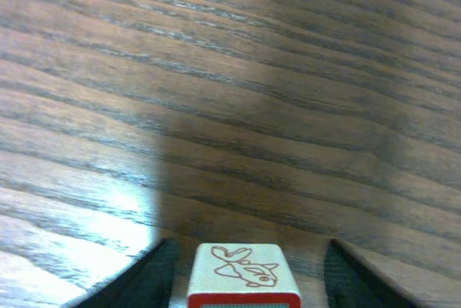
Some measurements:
- Say how far the tool tip is from the block.
- 0.02 metres
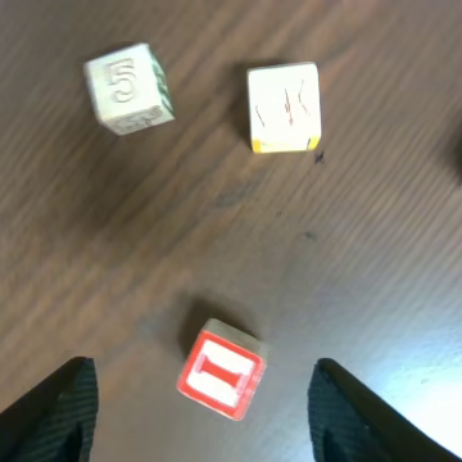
- Say how far the tool tip is from the block at [123, 75].
A. 0.15 metres B. 0.07 metres
- A
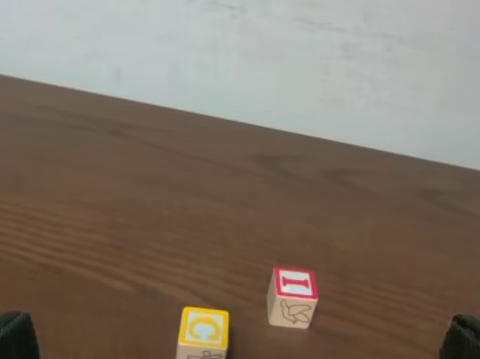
- Say how far the tool tip is from the block at [203, 333].
A. 0.05 metres B. 0.18 metres C. 0.12 metres D. 0.07 metres
- B
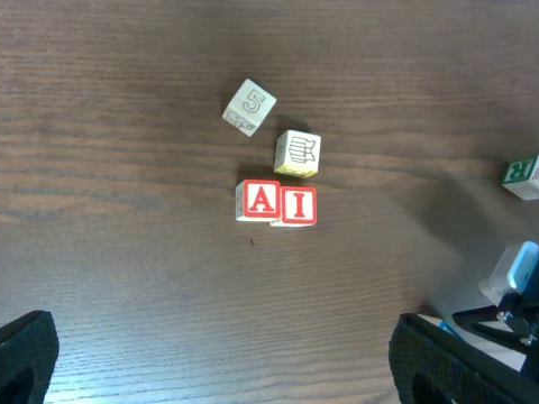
- Say how far the tool tip is from the block at [252, 104].
A. 0.23 metres B. 0.10 metres C. 0.50 metres D. 0.05 metres
- A
